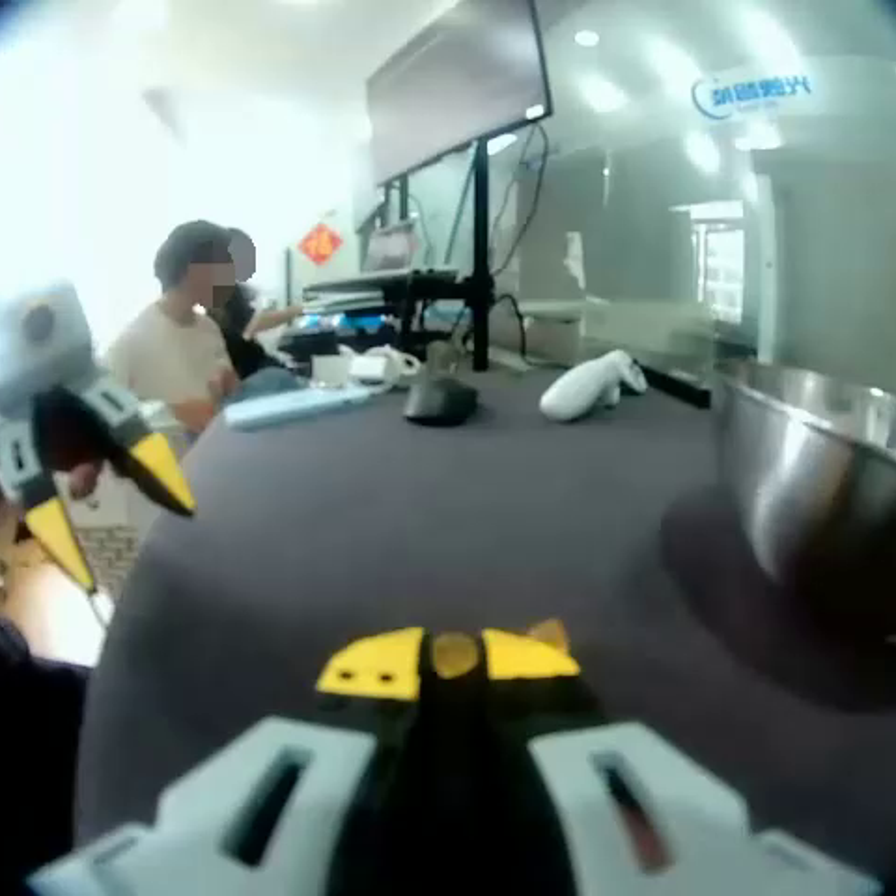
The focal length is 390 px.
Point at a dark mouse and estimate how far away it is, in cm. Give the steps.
Pixel: (439, 402)
Opposite edges: (406, 402), (476, 402)
Apparent size = 476 - 406 = 70 px
Actual size ~ 6.9 cm
Depth = focal length * actual size / apparent size = 390 * 6.9 / 70 = 38.4 cm
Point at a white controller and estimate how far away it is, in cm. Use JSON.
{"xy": [588, 387], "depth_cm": 37.7}
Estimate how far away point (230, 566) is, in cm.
16.3
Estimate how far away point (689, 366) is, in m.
0.611
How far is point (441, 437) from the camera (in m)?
0.330
